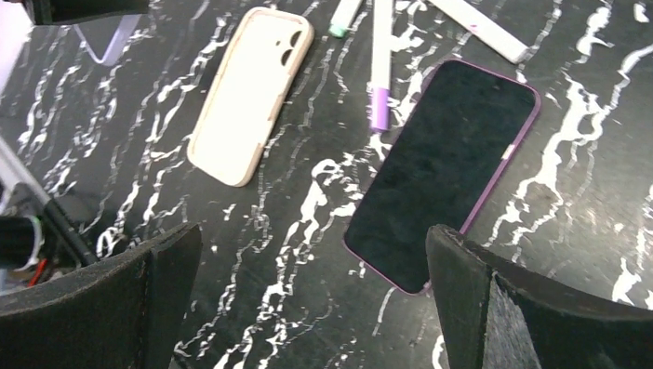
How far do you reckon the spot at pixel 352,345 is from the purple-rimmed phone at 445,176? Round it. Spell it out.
Thirteen centimetres
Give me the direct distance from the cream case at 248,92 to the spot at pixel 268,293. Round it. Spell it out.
Seventeen centimetres
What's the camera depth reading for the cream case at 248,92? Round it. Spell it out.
Thirty-five centimetres
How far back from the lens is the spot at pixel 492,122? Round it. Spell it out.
Twenty-four centimetres
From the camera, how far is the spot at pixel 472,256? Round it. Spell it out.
Eleven centimetres
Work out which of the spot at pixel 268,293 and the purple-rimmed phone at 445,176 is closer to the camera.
The purple-rimmed phone at 445,176
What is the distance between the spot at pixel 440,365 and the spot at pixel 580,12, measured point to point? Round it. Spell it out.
Twenty-three centimetres
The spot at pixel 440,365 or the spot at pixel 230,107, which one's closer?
The spot at pixel 440,365
